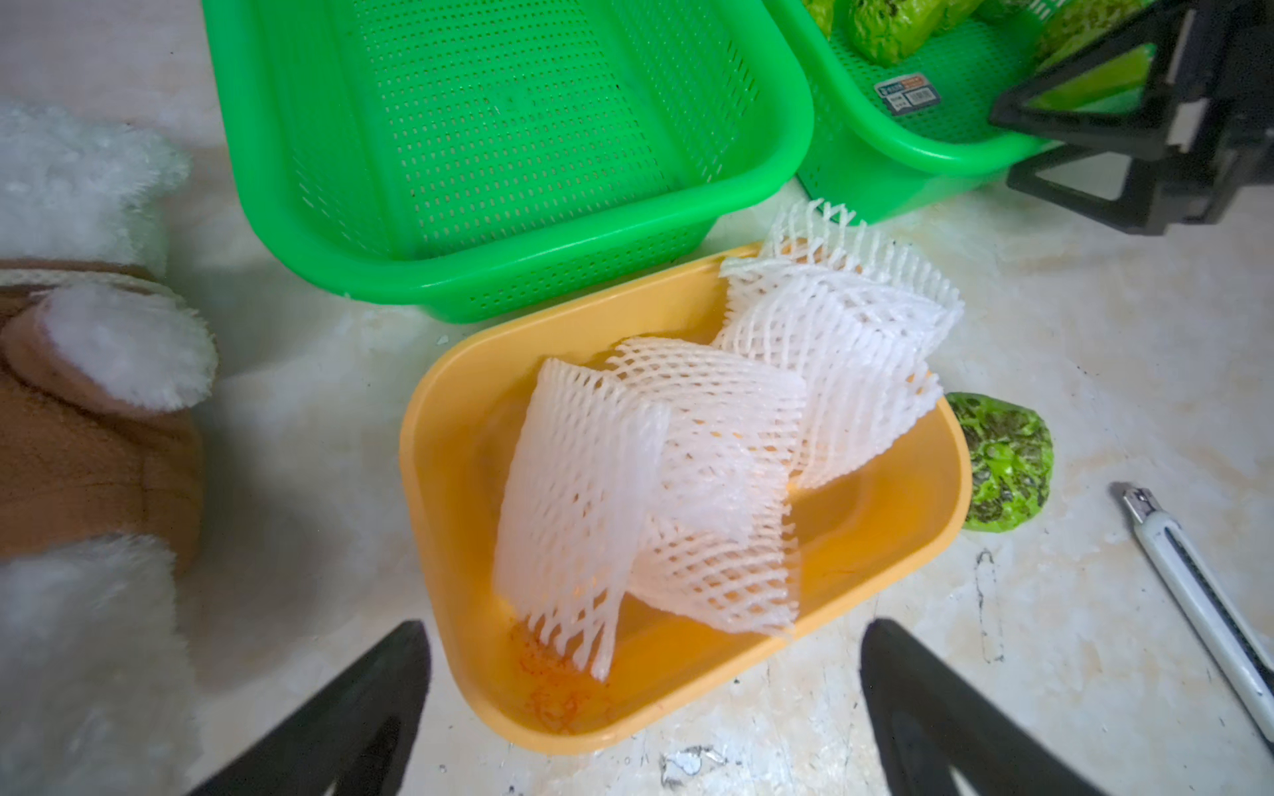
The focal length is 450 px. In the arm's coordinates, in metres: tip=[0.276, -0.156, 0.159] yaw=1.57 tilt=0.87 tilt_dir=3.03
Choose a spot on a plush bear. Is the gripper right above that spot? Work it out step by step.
Plush bear: pixel (121, 534)
Going straight down, the gripper lands at: (616, 621)
Offset right in the image ≈ -0.183 m
Offset up in the image ≈ 0.029 m
Image right, in the arm's axes = (cos(yaw), sin(yaw)) = (cos(1.57), sin(1.57)) = (0.001, 1.000)
Image up, in the arm's axes = (-sin(yaw), cos(yaw)) = (-1.000, 0.001)
Move = offset right × image right + offset up × image up = -0.183 × (0.001, 1.000) + 0.029 × (-1.000, 0.001) = (-0.029, -0.183) m
Target = tip + move = (0.276, -0.156) + (-0.029, -0.183) = (0.247, -0.339) m
Length of the move = √((-0.029)² + (-0.183)²) = 0.185 m
Lined up (within 0.02 m)? 0.185 ≥ 0.02, so no
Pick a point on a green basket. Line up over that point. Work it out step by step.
Green basket: pixel (484, 156)
Going straight down, the gripper lands at: (616, 621)
Offset right in the image ≈ -0.094 m
Offset up in the image ≈ 0.272 m
Image right, in the arm's axes = (cos(yaw), sin(yaw)) = (cos(1.57), sin(1.57)) = (0.001, 1.000)
Image up, in the arm's axes = (-sin(yaw), cos(yaw)) = (-1.000, 0.001)
Move = offset right × image right + offset up × image up = -0.094 × (0.001, 1.000) + 0.272 × (-1.000, 0.001) = (-0.272, -0.094) m
Target = tip + move = (0.276, -0.156) + (-0.272, -0.094) = (0.004, -0.250) m
Length of the move = √((-0.272)² + (-0.094)²) = 0.288 m
Lined up before the move (within 0.02 m)? 0.288 ≥ 0.02, so no
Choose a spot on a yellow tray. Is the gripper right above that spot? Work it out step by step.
Yellow tray: pixel (882, 518)
Going straight down, the gripper lands at: (616, 621)
Offset right in the image ≈ 0.145 m
Offset up in the image ≈ 0.044 m
Image right, in the arm's axes = (cos(yaw), sin(yaw)) = (cos(1.57), sin(1.57)) = (0.001, 1.000)
Image up, in the arm's axes = (-sin(yaw), cos(yaw)) = (-1.000, 0.001)
Move = offset right × image right + offset up × image up = 0.145 × (0.001, 1.000) + 0.044 × (-1.000, 0.001) = (-0.044, 0.145) m
Target = tip + move = (0.276, -0.156) + (-0.044, 0.145) = (0.232, -0.011) m
Length of the move = √((-0.044)² + 0.145²) = 0.152 m
Lined up (within 0.02 m)? 0.152 ≥ 0.02, so no
